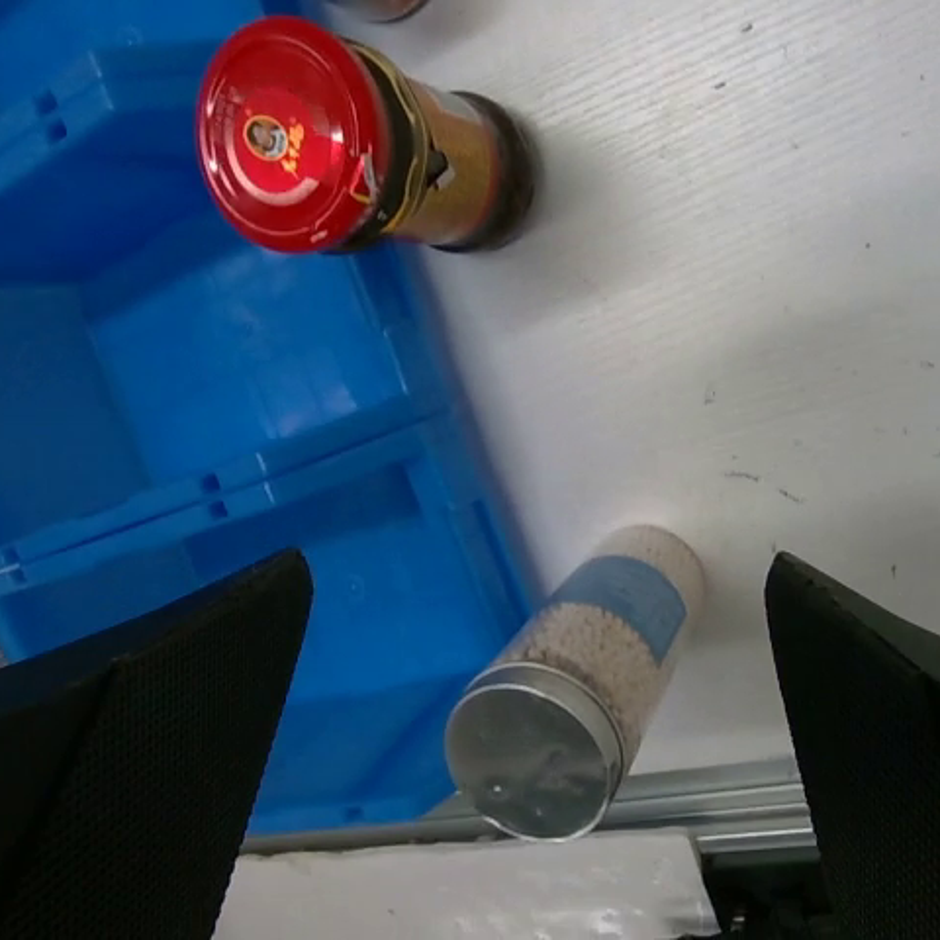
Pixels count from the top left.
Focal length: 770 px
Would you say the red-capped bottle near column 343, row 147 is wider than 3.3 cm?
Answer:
yes
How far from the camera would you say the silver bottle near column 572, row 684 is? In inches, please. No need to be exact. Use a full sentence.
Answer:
The depth of the silver bottle near column 572, row 684 is 9 in.
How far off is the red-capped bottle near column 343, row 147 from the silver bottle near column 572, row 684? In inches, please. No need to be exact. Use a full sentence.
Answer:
The silver bottle near column 572, row 684 and the red-capped bottle near column 343, row 147 are 7 in apart.
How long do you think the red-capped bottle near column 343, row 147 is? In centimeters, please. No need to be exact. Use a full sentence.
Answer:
Based on the photo, the length of the red-capped bottle near column 343, row 147 is estimated at 12 cm.
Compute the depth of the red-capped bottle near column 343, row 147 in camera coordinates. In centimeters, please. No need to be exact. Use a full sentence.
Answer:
Measured from the camera, the red-capped bottle near column 343, row 147 is 22 cm away.
